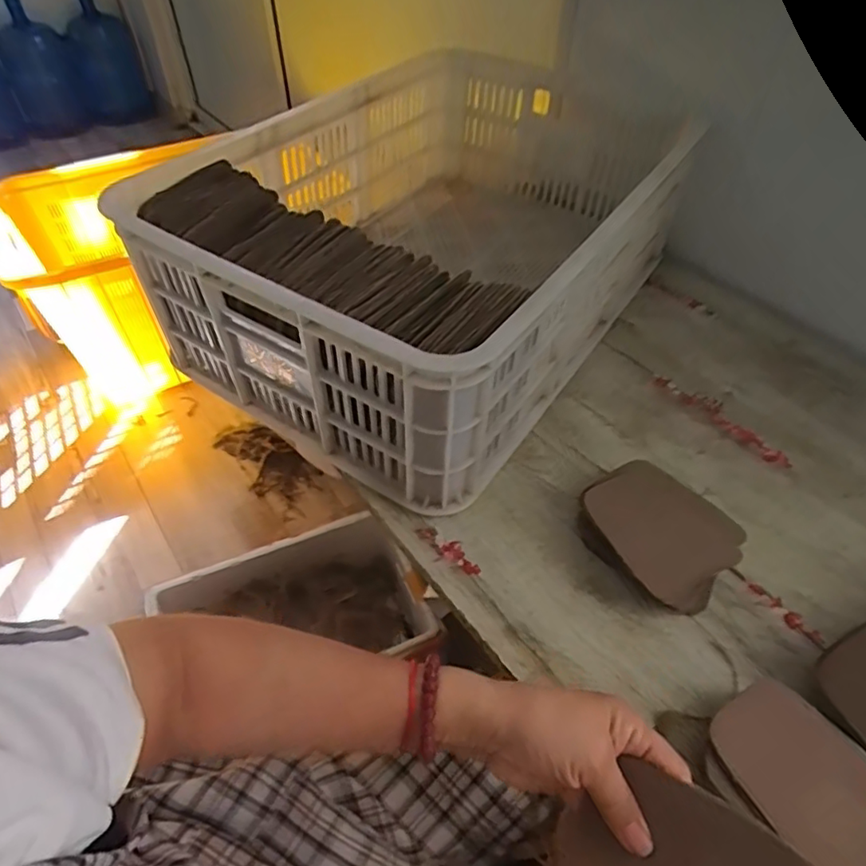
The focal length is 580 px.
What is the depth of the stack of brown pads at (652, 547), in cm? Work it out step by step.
Opposite edges: (582, 493), (712, 591)
Physical size ≈ 14.2 cm
Size in the image = √((712 − 582)² + (591 − 493)²) = 163 px
Distance from the camera = focal length × physical size / size in the image = 580 × 14.2 / 163 = 50.5 cm
